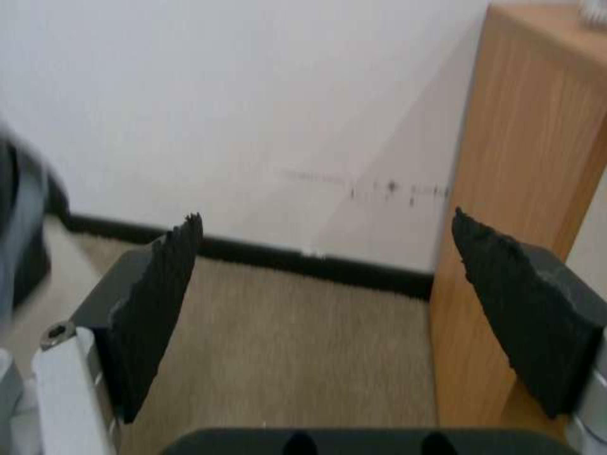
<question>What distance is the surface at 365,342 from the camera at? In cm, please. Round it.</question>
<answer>~63 cm.</answer>
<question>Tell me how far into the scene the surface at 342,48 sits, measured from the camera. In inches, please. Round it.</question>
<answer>~20 in.</answer>
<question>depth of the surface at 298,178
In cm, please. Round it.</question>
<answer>~64 cm.</answer>
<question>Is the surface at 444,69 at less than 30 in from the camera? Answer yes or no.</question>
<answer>Yes.</answer>
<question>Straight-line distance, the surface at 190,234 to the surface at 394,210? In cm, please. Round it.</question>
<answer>~56 cm.</answer>
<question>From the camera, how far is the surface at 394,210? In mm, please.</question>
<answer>~628 mm.</answer>
